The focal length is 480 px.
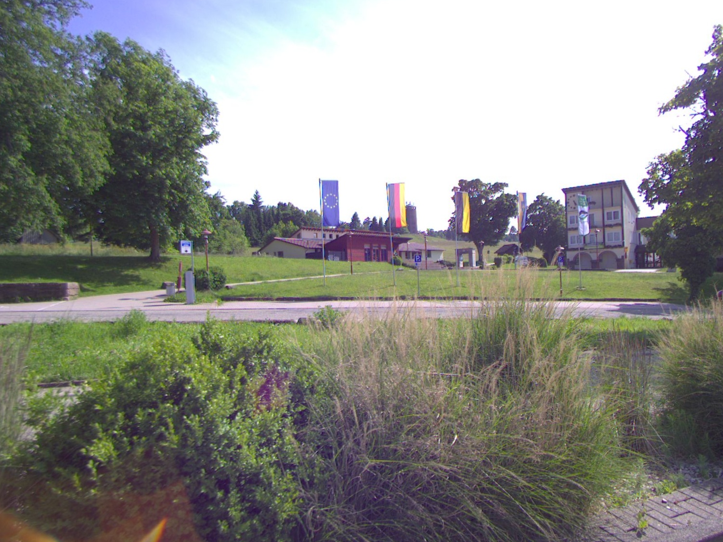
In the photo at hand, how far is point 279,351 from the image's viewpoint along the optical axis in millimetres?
7954

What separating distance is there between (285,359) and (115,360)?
248 cm

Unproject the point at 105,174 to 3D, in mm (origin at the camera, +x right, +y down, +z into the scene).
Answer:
(-16670, -6011, 31551)

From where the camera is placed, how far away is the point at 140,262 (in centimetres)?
3482

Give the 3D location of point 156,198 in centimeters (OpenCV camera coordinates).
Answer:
(-1360, -458, 3207)

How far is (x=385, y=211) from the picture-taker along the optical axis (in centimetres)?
3390

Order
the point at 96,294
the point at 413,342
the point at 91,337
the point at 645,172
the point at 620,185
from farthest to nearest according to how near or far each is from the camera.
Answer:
the point at 620,185 > the point at 96,294 > the point at 645,172 > the point at 91,337 > the point at 413,342

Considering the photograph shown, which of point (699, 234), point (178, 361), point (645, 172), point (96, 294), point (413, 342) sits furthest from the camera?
point (699, 234)

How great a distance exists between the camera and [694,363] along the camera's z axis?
3997 millimetres

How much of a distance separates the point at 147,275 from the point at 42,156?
9.48 meters

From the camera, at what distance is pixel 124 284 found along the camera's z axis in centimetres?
3018

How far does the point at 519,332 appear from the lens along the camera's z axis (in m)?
2.99

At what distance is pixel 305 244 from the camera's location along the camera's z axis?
76.1 m

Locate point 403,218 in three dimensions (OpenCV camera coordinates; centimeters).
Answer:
(298, -360, 3402)

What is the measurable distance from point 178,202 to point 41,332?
27.5 meters

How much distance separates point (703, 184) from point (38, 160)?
28.9 metres

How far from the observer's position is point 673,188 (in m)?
14.3

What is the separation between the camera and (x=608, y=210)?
69545 millimetres

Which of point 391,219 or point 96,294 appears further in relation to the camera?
point 391,219

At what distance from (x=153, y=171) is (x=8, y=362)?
26.0m

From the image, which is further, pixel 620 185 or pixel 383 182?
pixel 620 185

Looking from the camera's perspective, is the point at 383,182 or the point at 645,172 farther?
the point at 383,182

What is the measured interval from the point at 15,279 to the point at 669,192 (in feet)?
92.2
